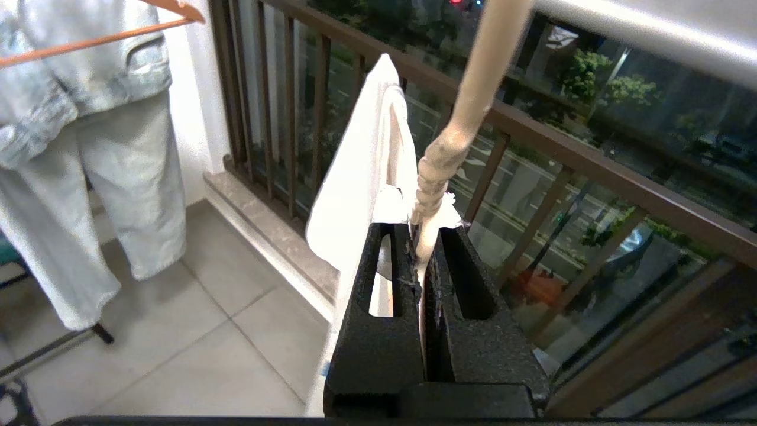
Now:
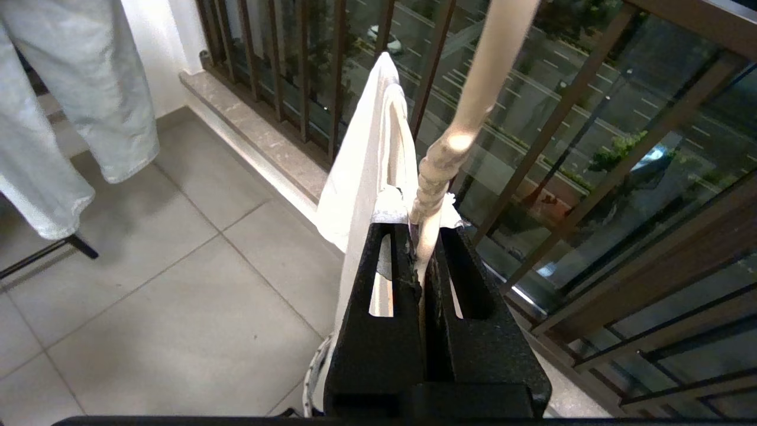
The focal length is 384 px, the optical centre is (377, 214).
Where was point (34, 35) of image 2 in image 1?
[106, 165]
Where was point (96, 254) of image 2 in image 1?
[111, 339]
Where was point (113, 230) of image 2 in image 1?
[130, 316]
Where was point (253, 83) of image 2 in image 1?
[269, 183]
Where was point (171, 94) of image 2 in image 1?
[194, 189]
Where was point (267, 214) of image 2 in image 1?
[274, 300]
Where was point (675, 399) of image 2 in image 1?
out of view
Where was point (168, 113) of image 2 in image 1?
[189, 205]
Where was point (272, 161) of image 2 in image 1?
[283, 253]
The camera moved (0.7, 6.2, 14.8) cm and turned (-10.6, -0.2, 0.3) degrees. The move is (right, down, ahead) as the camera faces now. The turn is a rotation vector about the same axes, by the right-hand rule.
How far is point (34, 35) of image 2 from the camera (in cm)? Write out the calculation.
In image 1: (106, 165)
Lens distortion: small
Corrected for the turn = (106, 165) rotated by (10.6, 0.2, -0.3) degrees = (96, 92)
Parallax in x = 96 - 34 = 62 px
Pixels from centre = 96 - 377 = -281 px
Depth = (focal length × move right - pixels from centre × move ahead) / parallax = (384 × 0.7 - (-281) × 14.8) / 62 = (268.8 - (-4158.8)) / 62 = 4427.6 / 62 = 71.4 cm
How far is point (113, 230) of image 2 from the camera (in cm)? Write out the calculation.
In image 1: (130, 316)
Lens distortion: small
Corrected for the turn = (130, 316) rotated by (10.6, 0.2, -0.3) degrees = (140, 244)
Parallax in x = 140 - 113 = 27 px
Pixels from centre = 140 - 377 = -237 px
Depth = (focal length × move right - pixels from centre × move ahead) / parallax = (384 × 0.7 - (-237) × 14.8) / 27 = (268.8 - (-3507.6)) / 27 = 3776.4 / 27 = 139.9 cm
